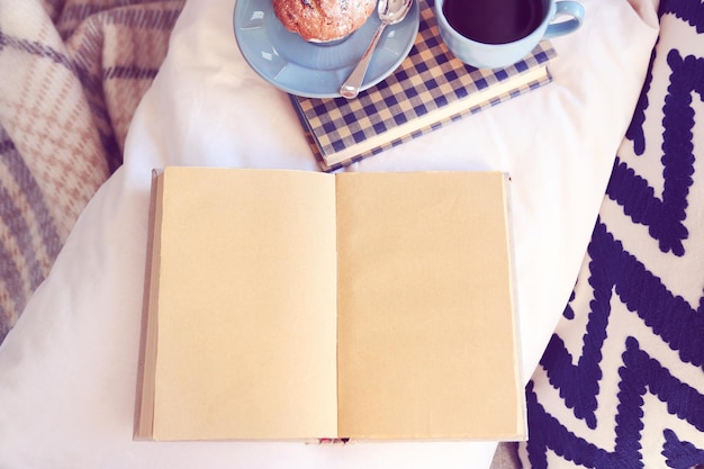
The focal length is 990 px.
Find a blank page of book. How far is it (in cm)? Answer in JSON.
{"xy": [245, 307], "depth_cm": 71.7}
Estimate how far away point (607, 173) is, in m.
0.799
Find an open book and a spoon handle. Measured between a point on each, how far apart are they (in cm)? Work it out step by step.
Open book: pixel (327, 306), depth ≈ 72.6 cm
Spoon handle: pixel (360, 68), depth ≈ 77.3 cm
Gap in the image plane ≈ 18.5 cm
Depth gap = 77.3 - 72.6 = 4.7 cm
Straight-line distance = √(gap in the image plane² + depth gap²) = √(18.5² + 4.7²) = 19.1 cm
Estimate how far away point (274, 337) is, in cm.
71.2
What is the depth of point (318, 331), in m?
0.718
